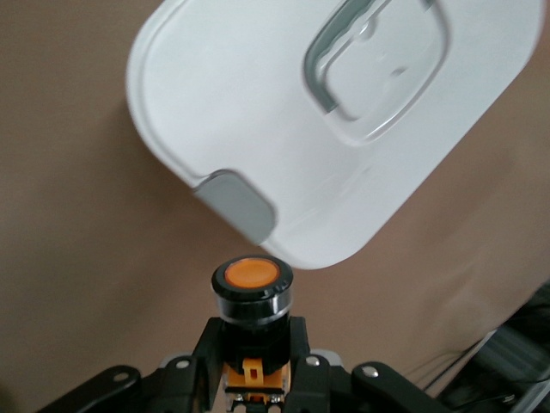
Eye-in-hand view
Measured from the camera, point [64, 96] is 311 millimeters away.
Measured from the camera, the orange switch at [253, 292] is 131 millimeters away.
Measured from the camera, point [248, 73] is 223 millimeters away.
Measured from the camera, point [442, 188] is 536 millimeters away.
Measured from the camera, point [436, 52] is 270 millimeters away.
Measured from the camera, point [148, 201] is 370 millimeters away.
